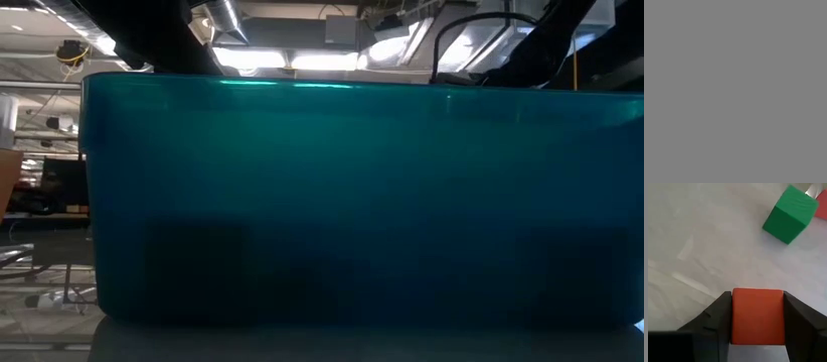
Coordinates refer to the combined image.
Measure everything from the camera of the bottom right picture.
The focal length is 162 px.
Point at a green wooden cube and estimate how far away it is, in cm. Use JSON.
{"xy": [789, 214], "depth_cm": 12.5}
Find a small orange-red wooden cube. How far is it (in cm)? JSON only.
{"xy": [757, 315], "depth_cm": 8.8}
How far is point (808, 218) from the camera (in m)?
0.128
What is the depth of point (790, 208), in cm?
12.7
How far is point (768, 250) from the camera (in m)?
0.150
